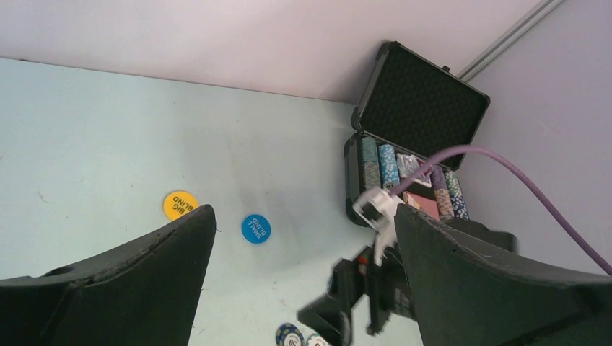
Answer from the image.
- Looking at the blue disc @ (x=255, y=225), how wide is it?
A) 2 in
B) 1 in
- A)
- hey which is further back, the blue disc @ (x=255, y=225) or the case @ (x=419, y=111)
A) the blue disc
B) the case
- B)
